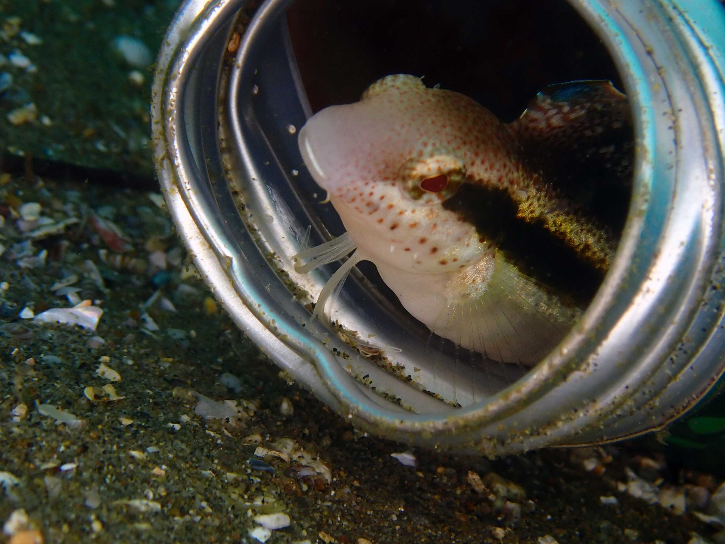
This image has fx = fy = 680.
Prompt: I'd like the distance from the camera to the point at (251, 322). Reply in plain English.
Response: In this image, the depth of the point at (251, 322) is roughly 2.1 inches.

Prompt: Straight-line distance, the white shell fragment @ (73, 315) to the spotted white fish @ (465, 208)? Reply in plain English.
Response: Straight-line distance, the white shell fragment @ (73, 315) to the spotted white fish @ (465, 208): 1.3 inches.

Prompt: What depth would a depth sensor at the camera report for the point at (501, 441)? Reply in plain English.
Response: The depth of the point at (501, 441) is 1.7 inches.

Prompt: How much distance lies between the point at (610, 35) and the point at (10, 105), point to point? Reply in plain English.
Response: Taking depth into account, the point at (610, 35) and the point at (10, 105) are 2.6 inches apart.

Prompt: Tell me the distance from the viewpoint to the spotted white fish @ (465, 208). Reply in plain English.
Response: Measured from the camera, the spotted white fish @ (465, 208) is 2.0 inches away.

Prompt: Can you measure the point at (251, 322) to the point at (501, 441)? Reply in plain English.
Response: The 3D distance between the point at (251, 322) and the point at (501, 441) comes to 0.8 inches.

